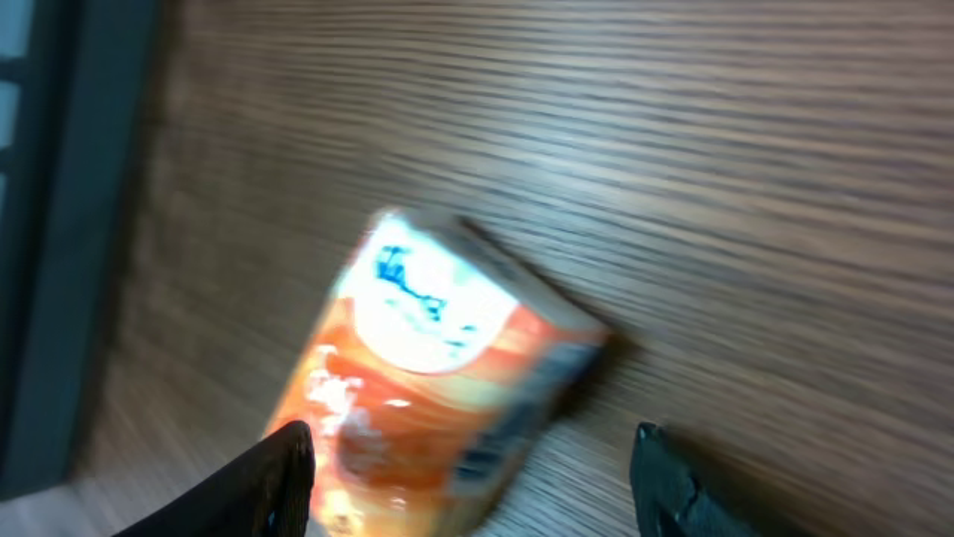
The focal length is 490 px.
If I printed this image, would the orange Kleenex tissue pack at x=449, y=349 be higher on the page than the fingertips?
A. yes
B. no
A. yes
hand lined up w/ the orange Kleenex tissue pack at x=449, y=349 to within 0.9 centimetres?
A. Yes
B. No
B. No
